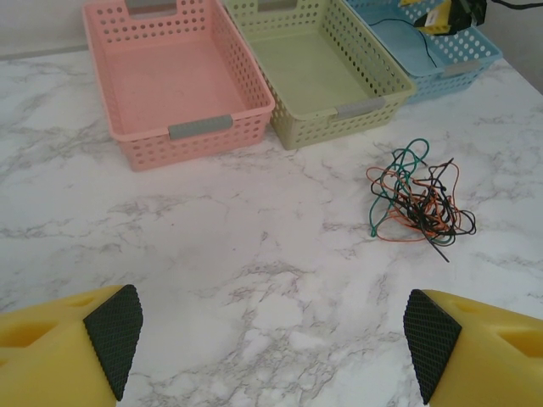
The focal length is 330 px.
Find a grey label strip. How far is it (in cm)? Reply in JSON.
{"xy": [217, 123], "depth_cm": 41.0}
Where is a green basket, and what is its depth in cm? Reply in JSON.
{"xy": [336, 84], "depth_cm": 59.3}
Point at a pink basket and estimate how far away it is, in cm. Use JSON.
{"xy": [185, 93], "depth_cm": 53.8}
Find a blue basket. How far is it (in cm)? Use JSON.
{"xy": [461, 64], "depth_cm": 53.0}
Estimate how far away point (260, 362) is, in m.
0.357
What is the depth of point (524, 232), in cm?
48.3
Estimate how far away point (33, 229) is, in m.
0.401
